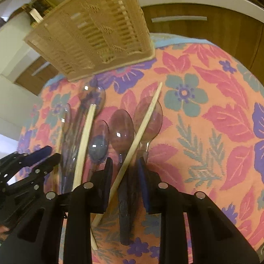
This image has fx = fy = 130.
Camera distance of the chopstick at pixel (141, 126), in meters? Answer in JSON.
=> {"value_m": 0.140}
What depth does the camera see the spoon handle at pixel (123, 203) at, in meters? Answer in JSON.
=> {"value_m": 0.127}
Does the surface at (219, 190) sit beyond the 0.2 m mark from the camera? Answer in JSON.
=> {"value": false}
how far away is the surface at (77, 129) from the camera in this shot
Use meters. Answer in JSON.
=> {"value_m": 0.178}
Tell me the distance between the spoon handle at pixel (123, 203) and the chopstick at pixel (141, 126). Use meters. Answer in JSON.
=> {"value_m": 0.092}
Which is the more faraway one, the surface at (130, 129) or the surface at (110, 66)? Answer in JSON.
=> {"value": "surface at (110, 66)"}
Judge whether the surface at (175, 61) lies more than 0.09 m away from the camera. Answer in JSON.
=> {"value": true}
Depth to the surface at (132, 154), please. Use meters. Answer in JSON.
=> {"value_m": 0.137}
